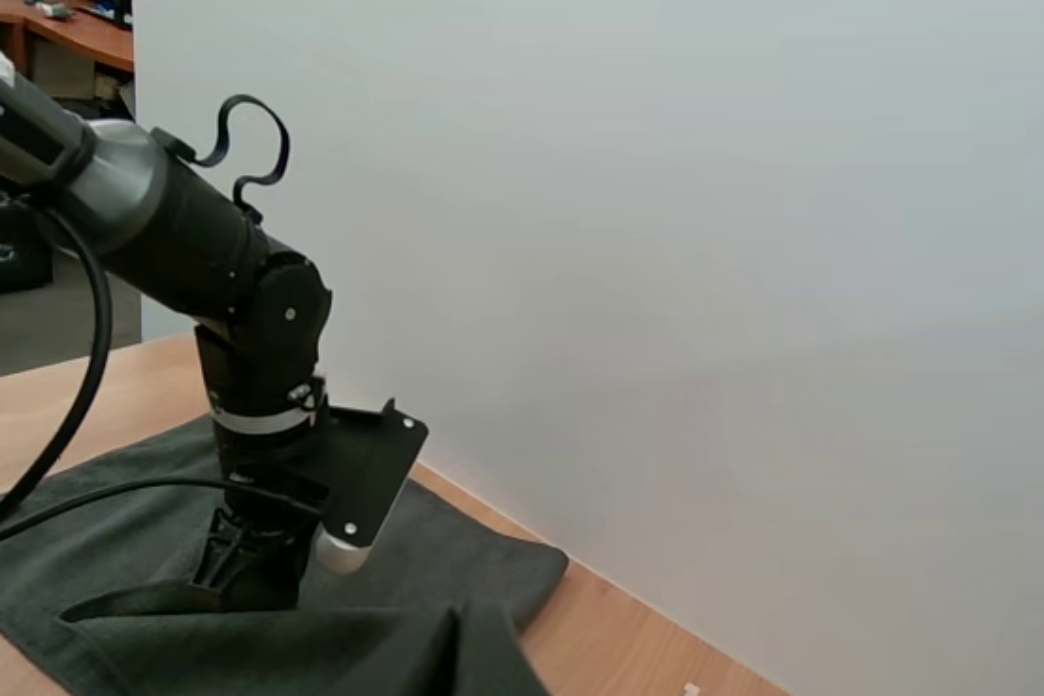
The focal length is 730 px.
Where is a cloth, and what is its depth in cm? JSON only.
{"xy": [187, 685], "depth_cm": 46.8}
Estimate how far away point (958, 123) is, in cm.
44.1
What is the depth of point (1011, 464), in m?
0.490
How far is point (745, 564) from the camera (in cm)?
61.4
